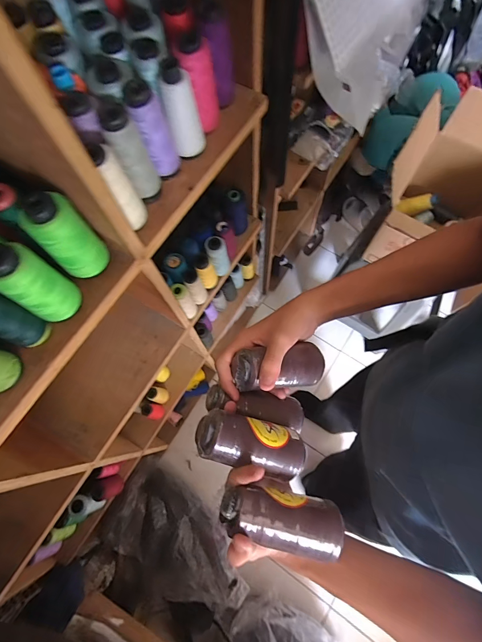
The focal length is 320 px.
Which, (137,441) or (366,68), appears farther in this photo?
(137,441)

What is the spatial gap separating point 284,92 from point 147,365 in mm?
597

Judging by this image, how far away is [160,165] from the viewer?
42.8cm

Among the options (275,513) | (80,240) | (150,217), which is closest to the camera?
(275,513)

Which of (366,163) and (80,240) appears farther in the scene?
(366,163)

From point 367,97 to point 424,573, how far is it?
74.1 cm

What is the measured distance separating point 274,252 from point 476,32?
4.728 ft

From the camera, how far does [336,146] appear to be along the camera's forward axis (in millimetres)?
848

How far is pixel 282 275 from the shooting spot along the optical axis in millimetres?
1456

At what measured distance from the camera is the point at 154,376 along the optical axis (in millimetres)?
708

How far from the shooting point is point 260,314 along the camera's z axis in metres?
1.46

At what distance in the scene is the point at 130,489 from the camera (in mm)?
1070

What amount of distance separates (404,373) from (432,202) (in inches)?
27.84

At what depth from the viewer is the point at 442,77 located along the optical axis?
112.8cm

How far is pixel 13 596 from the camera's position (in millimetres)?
717

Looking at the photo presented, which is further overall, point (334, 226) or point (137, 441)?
point (334, 226)

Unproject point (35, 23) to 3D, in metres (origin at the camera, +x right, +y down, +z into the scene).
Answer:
(-0.255, -0.370, 0.398)

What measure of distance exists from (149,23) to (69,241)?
29.3 centimetres

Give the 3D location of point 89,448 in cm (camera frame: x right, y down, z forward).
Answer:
(-31.0, 26.0, 65.2)

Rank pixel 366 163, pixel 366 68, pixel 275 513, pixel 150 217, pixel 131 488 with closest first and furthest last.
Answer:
pixel 275 513, pixel 150 217, pixel 366 68, pixel 131 488, pixel 366 163

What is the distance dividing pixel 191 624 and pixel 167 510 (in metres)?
0.36

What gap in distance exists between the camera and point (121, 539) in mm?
1035

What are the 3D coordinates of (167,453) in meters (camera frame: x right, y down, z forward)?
(-0.287, 0.517, 1.243)
